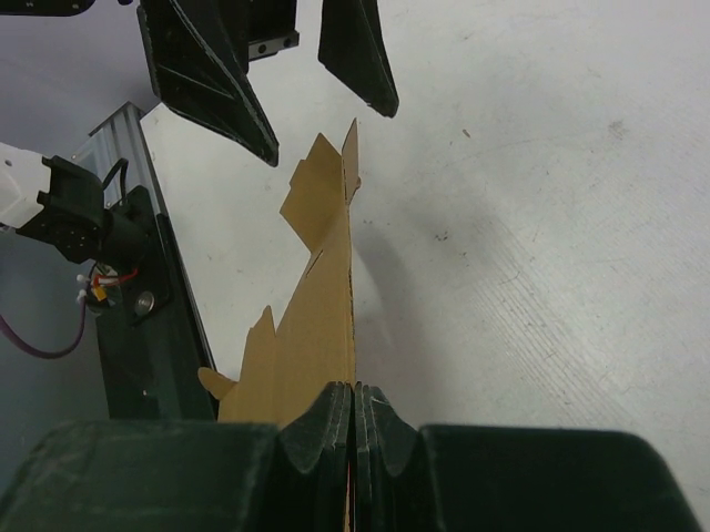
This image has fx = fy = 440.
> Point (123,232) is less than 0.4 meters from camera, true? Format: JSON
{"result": false}
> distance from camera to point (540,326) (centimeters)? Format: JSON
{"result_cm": 33.5}
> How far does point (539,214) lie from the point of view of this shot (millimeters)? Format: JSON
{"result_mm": 365}
